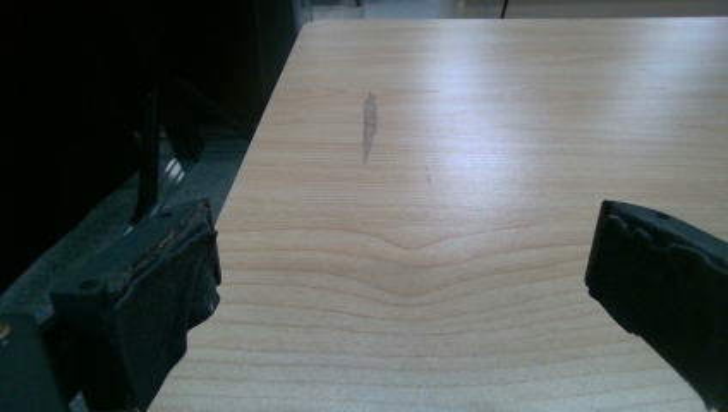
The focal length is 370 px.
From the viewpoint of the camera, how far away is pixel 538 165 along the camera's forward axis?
0.697 ft

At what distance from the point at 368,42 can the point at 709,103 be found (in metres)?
0.28

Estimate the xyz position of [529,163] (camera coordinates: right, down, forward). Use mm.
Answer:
(95, -24, 213)

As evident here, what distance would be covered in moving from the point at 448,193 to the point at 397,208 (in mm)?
30

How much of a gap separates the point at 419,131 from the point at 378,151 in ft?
0.12

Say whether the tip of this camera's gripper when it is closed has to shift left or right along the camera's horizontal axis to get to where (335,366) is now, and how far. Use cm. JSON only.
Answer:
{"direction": "left", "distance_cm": 1.9}

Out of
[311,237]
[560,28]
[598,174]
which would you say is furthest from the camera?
[560,28]

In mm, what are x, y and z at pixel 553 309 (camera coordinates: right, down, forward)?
(73, 40, 142)

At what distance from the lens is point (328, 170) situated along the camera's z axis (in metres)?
0.21

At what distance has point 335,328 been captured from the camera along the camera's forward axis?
0.450 feet

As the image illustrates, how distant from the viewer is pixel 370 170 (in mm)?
211

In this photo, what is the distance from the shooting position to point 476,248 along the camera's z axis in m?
0.17

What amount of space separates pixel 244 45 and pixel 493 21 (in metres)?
1.02

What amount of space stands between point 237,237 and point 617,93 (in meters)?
0.29

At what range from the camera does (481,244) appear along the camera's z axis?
16.7 cm

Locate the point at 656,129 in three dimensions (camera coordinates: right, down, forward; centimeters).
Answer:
(19.1, -5.0, 24.1)

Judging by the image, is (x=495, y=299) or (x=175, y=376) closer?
(x=175, y=376)

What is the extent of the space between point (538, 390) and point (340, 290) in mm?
77

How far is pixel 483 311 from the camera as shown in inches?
5.58

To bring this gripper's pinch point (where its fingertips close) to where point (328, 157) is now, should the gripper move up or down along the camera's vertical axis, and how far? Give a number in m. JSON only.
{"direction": "up", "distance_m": 0.031}

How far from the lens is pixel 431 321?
0.455 feet

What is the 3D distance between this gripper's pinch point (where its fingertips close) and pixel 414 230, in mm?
65

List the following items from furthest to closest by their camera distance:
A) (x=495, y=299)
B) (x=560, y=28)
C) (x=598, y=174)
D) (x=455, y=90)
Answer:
(x=560, y=28), (x=455, y=90), (x=598, y=174), (x=495, y=299)

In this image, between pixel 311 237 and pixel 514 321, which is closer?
pixel 514 321

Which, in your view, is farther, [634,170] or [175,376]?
[634,170]

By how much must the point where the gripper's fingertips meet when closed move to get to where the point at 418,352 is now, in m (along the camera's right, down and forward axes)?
(0.009, 0.049, 0.018)

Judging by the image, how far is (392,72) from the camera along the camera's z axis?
31.4cm
